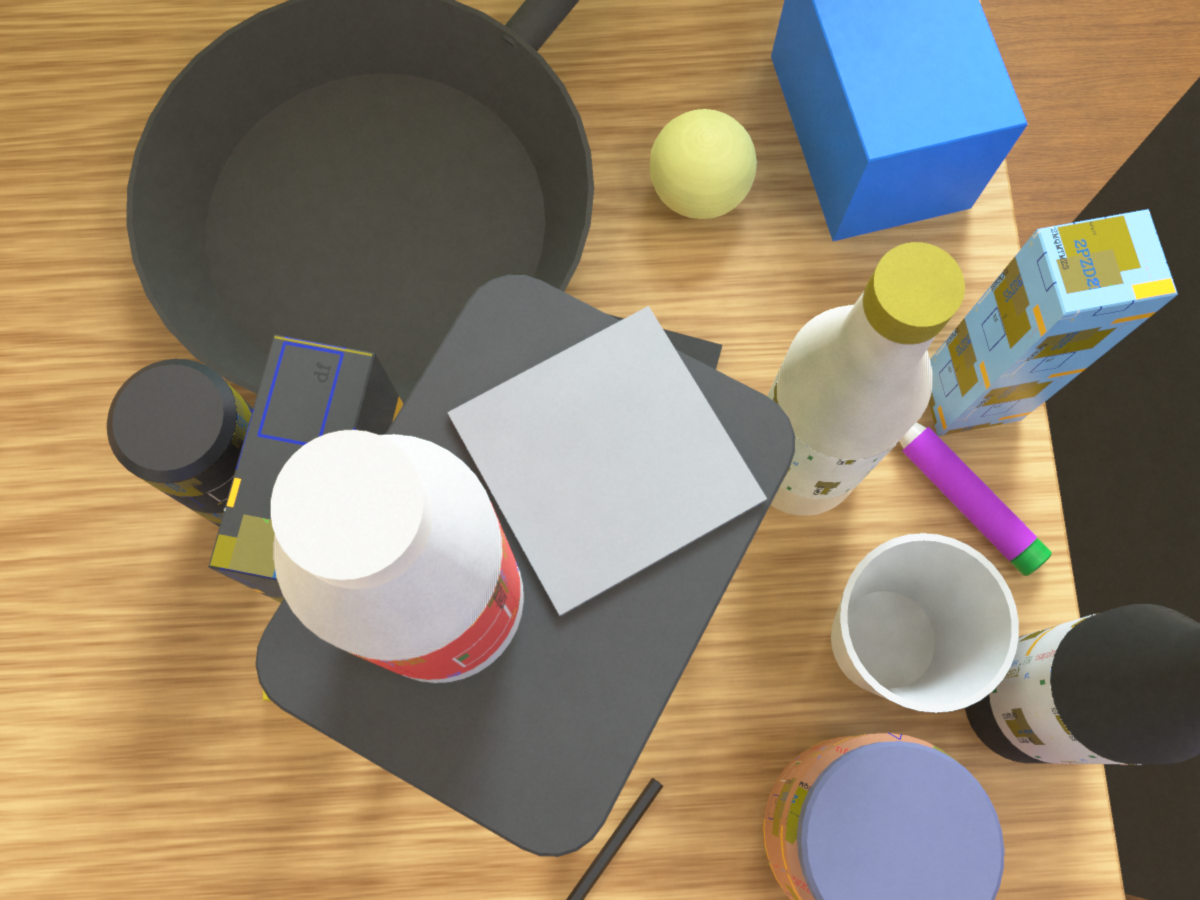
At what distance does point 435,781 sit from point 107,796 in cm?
29.5

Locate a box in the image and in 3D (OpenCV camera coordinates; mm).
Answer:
[895, 106], at (142, -165, 559)

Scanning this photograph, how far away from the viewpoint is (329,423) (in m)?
0.438

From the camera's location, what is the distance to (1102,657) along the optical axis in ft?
1.412

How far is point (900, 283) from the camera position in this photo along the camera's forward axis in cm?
38.3

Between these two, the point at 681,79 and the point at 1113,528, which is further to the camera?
the point at 1113,528

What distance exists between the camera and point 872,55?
1.858 ft

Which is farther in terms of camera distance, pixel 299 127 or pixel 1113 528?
pixel 1113 528

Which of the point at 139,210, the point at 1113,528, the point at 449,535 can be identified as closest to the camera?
the point at 449,535

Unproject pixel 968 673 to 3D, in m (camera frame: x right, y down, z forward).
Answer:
(0.166, 0.101, 0.525)

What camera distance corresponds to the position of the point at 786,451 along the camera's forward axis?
0.374m

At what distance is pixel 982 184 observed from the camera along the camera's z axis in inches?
24.17

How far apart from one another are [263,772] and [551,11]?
0.419m

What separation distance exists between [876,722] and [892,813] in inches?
4.08

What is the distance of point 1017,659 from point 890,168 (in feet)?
0.785

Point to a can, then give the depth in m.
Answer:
(180, 432), 0.471 m

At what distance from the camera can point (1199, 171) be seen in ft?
3.494

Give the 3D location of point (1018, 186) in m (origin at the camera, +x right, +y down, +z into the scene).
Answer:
(0.553, -0.348, 1.537)

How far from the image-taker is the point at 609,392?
376mm
